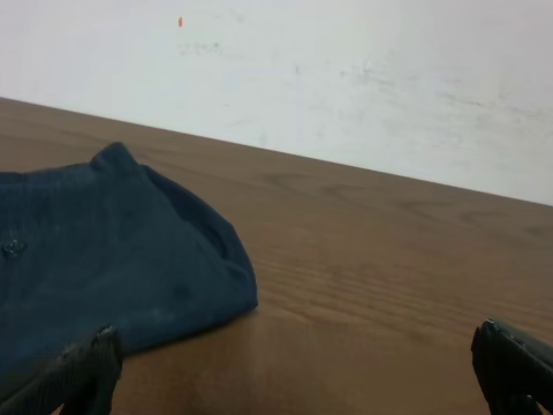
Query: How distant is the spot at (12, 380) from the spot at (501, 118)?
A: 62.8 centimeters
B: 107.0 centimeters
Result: A
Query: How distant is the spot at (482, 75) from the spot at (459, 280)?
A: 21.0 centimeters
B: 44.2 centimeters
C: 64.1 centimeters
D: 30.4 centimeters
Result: D
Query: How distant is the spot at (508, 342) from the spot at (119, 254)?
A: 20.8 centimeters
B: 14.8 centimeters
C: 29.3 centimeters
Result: C
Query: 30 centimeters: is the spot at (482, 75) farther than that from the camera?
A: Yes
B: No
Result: A
